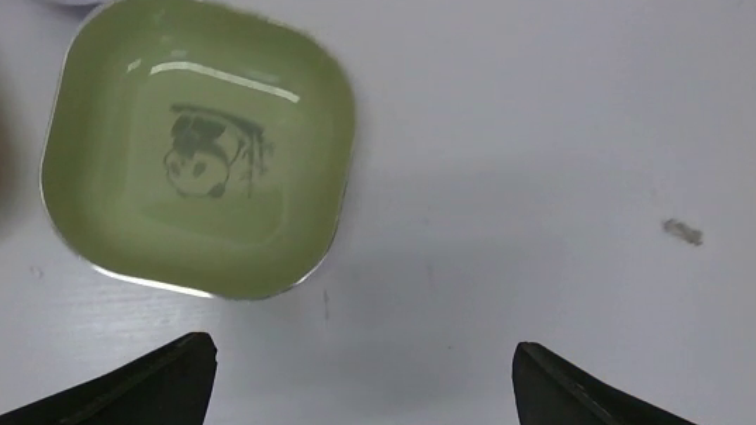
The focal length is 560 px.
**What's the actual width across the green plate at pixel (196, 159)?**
Roughly 143 mm.

